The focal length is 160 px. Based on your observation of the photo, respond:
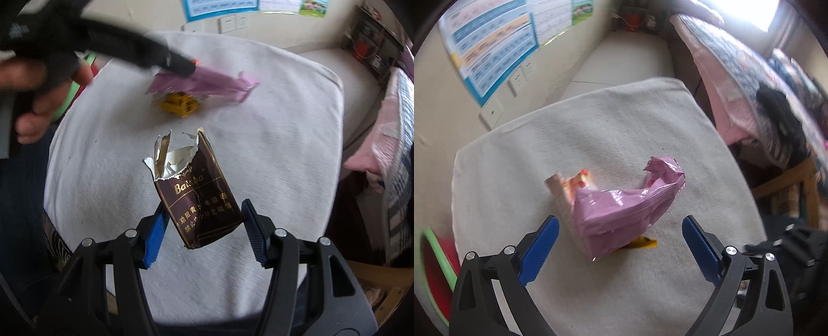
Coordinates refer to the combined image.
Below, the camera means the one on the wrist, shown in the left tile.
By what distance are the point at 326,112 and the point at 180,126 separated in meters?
0.24

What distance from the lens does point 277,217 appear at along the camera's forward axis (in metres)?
0.16

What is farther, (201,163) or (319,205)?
(319,205)

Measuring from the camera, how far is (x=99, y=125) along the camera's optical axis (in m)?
0.23

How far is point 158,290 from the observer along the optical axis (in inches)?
5.54

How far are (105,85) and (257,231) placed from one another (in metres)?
0.37

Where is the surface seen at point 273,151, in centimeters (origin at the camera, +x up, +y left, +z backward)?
(1.3, -8.5, -18.6)

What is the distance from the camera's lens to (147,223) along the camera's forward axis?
0.279 feet

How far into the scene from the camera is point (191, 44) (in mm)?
283

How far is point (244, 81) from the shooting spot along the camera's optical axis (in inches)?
6.34

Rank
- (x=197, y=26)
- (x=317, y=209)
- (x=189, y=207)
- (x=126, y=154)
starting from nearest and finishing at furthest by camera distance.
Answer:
1. (x=189, y=207)
2. (x=317, y=209)
3. (x=126, y=154)
4. (x=197, y=26)

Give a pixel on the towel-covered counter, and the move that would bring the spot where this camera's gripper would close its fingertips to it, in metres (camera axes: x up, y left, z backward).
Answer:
(284, 155), offset (0.045, -0.098, -0.053)

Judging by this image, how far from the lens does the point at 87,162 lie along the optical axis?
0.21 metres

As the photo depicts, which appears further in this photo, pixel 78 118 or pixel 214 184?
pixel 78 118

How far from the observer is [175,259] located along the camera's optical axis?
0.506 feet

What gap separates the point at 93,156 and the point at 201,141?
204 millimetres

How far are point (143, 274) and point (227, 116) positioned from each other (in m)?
0.23

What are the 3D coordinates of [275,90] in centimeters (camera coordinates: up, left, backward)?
(11.4, -11.1, -21.8)
